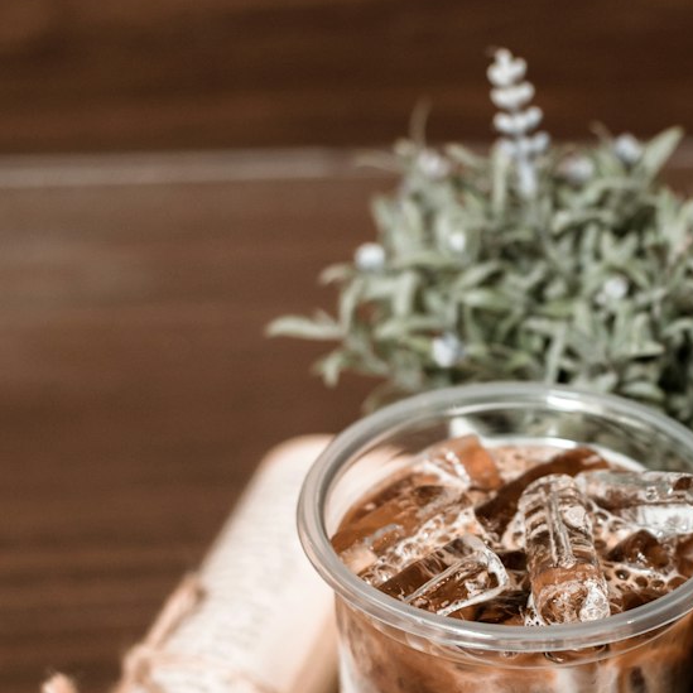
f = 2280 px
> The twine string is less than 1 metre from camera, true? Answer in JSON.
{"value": true}
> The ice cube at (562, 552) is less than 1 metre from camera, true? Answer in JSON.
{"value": true}
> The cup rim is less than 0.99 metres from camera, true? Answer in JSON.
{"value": true}
